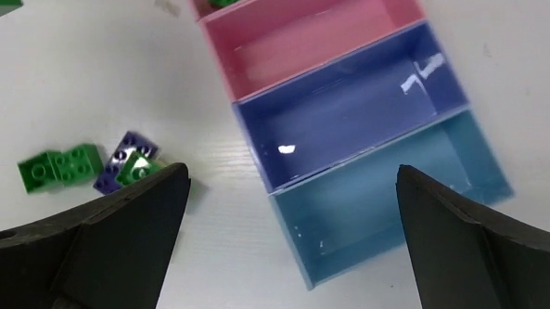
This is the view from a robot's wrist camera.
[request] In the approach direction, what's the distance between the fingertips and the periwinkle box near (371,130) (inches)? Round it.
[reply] Looks like 5 inches.
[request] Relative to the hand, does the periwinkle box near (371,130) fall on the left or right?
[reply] Right.
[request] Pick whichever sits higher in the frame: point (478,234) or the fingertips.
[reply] The fingertips are higher in the frame.
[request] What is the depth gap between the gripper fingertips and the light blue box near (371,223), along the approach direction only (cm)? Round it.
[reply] About 7 centimeters along the axis.
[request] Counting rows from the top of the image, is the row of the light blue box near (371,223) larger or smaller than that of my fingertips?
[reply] The row number is larger for the light blue box near (371,223).
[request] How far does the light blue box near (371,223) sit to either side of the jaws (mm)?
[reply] I'd say 66 millimeters to the right.
